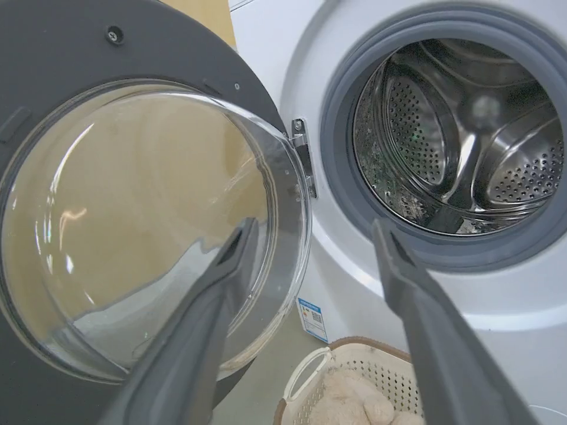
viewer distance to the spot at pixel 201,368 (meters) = 0.07
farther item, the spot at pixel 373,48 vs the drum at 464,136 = drum at 464,136
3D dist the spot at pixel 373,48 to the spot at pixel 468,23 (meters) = 0.11
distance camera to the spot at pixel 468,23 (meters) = 0.27
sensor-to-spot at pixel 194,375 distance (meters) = 0.06
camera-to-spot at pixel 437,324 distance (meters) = 0.07
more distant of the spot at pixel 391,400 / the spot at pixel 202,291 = spot at pixel 391,400
